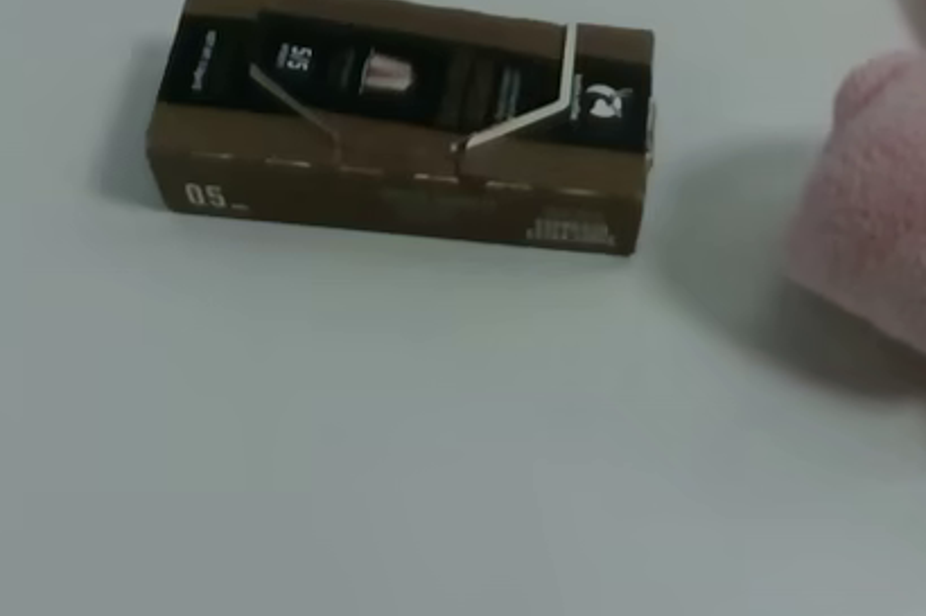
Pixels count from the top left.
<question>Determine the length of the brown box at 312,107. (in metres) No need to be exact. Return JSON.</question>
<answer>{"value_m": 0.15}</answer>
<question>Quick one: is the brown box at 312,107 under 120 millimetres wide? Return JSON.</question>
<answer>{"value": true}</answer>
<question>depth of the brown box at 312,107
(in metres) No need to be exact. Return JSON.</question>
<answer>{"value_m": 0.42}</answer>
